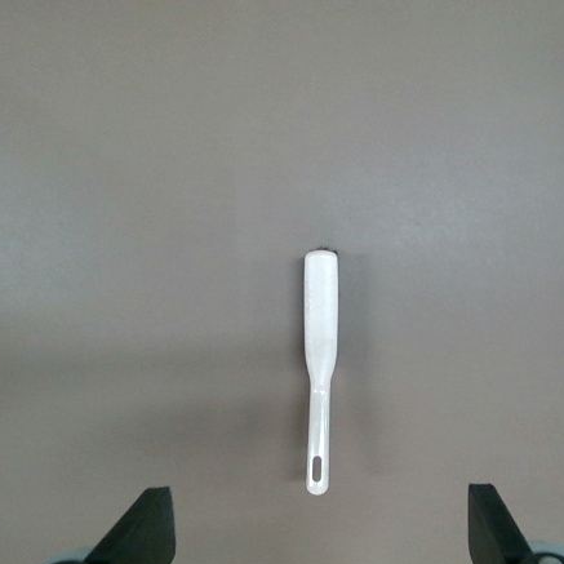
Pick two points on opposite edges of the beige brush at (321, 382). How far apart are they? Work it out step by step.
True size ≈ 28.8 cm
Edge pixels: (321, 249), (321, 494)
Size in pixels = 494 − 249 = 245 px
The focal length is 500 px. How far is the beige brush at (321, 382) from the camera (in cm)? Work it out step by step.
Distance = focal length × true size ÷ size in pixels = 500 × 28.8 ÷ 245 = 58.8 cm
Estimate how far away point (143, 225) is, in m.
0.616
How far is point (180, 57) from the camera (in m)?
0.599
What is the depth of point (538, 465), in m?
0.649
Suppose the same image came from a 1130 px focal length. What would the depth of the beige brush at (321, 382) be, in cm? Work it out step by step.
Distance = focal length × true size ÷ size in pixels = 1130 × 28.8 ÷ 245 = 132.8 cm
